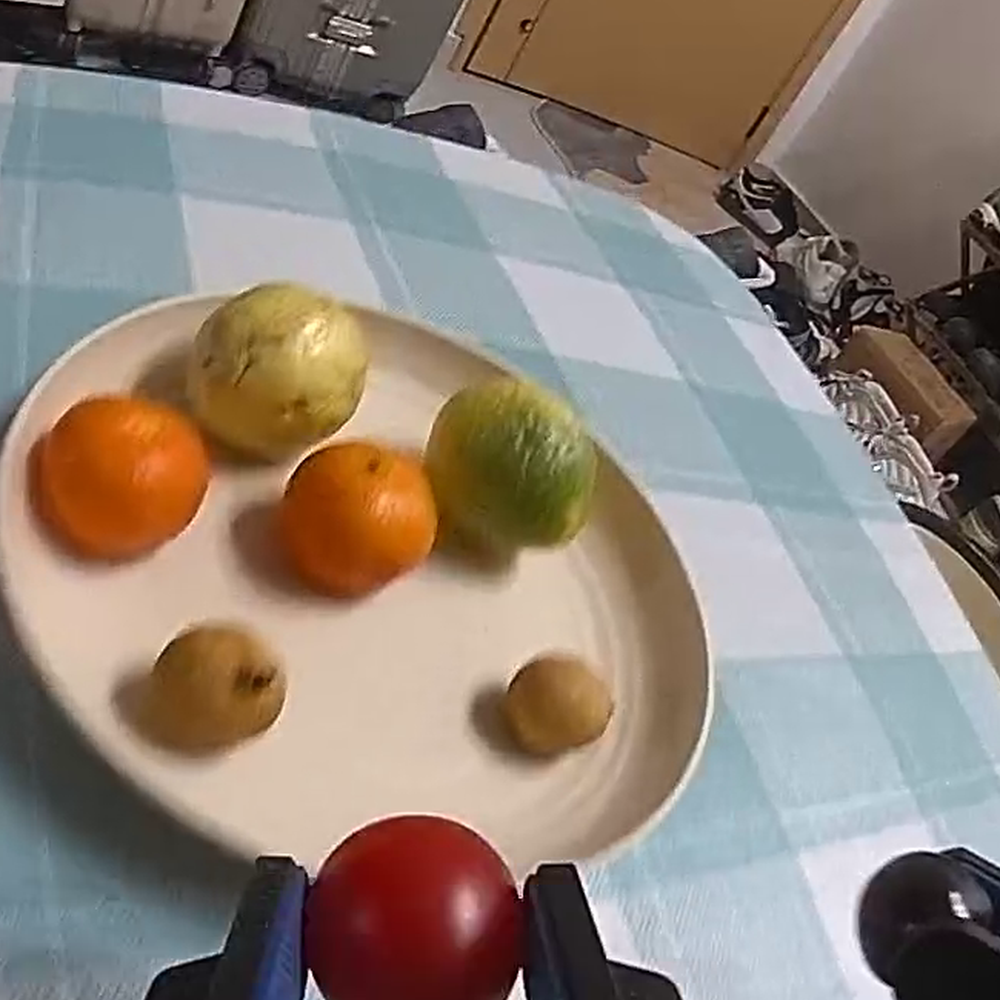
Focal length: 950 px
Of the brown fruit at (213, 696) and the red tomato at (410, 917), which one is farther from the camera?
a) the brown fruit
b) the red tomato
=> a) the brown fruit
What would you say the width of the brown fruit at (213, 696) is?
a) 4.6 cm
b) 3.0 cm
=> b) 3.0 cm
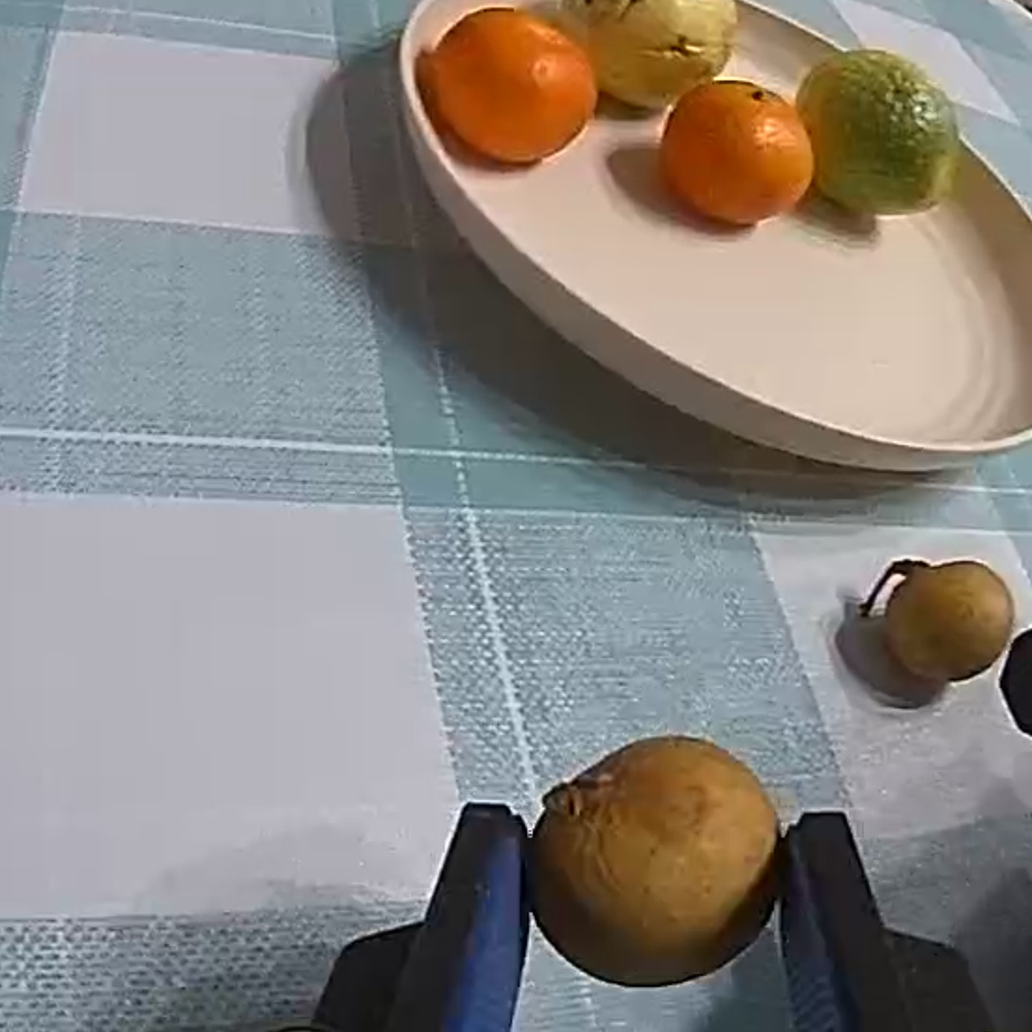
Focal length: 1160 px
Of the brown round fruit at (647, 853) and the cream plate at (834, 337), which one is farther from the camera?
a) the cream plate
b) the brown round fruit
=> a) the cream plate
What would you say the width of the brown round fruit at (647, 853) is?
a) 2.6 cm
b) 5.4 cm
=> a) 2.6 cm
